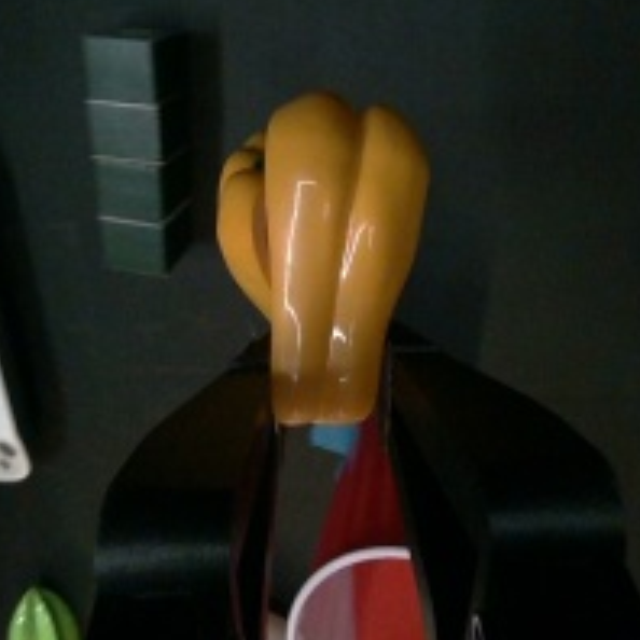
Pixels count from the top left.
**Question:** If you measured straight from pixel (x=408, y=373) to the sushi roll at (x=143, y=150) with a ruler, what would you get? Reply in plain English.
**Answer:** From pixel (x=408, y=373) to the sushi roll at (x=143, y=150) it is 17.9 centimeters.

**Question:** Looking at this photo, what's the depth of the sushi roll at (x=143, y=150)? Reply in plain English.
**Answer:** The sushi roll at (x=143, y=150) is at a depth of 23.7 centimeters.

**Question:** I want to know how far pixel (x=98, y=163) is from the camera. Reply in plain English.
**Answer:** The distance between the lens and pixel (x=98, y=163) is 24.3 centimeters.

